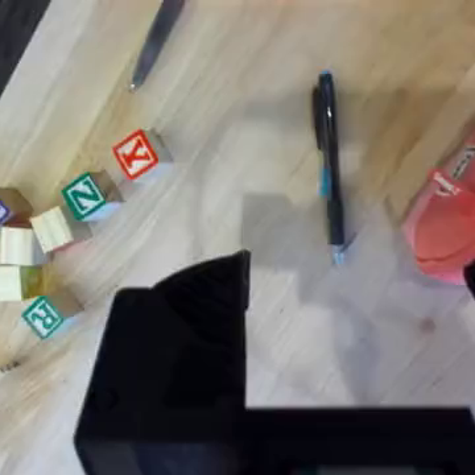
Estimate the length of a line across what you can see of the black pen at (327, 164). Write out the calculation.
Actual size ≈ 14.2 cm
Edge pixels: (321, 73), (335, 262)
Size in pixels = √((335 − 321)² + (262 − 73)²) = 190 px
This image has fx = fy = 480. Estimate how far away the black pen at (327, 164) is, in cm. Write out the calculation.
Depth = focal length × actual size / size in pixels = 480 × 14.2 / 190 = 35.9 cm
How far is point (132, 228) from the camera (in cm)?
40.3
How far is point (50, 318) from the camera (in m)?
0.388
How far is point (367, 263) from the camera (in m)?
0.367
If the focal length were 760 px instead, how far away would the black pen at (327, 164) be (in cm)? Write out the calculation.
Depth = focal length × actual size / size in pixels = 760 × 14.2 / 190 = 56.8 cm
